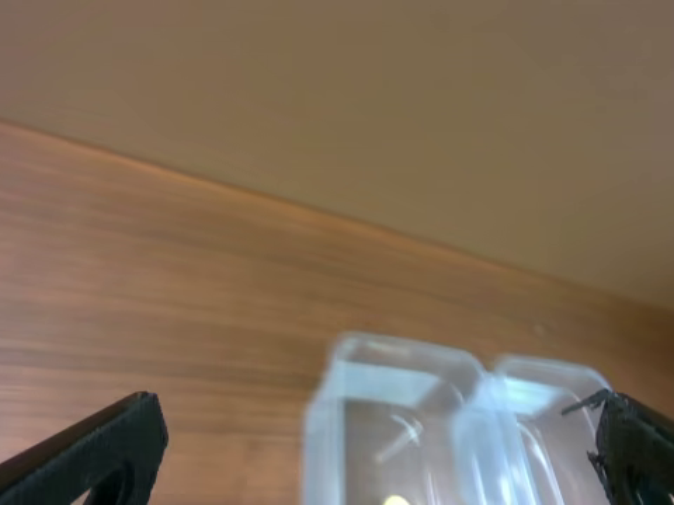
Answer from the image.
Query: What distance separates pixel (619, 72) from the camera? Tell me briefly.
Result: I'd estimate 0.412 meters.
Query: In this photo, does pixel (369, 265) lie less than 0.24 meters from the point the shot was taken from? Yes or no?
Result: no
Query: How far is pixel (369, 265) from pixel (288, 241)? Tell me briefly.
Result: About 0.098 meters, straight-line.
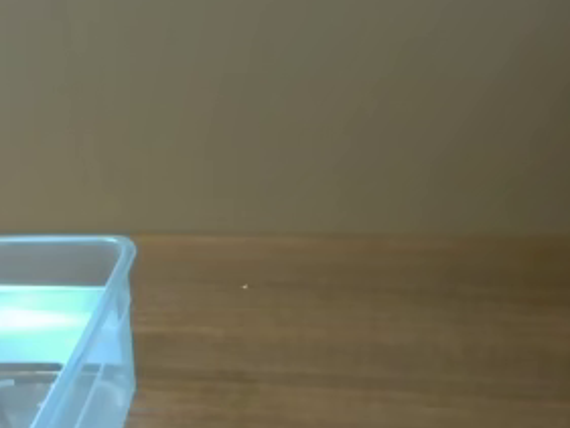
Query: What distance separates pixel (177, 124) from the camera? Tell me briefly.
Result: I'd estimate 0.593 meters.
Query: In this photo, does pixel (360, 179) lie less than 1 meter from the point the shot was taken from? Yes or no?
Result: yes
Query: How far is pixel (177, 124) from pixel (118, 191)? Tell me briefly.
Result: About 0.090 meters, straight-line.
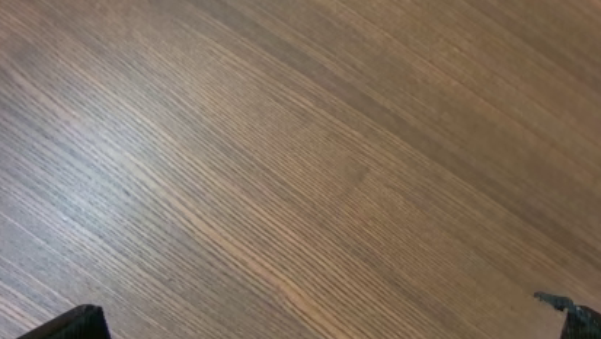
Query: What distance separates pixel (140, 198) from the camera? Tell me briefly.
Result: I'd estimate 0.272 meters.
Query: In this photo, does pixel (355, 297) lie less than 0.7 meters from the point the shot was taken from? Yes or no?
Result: yes
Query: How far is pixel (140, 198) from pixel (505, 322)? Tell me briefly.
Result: About 0.230 meters, straight-line.
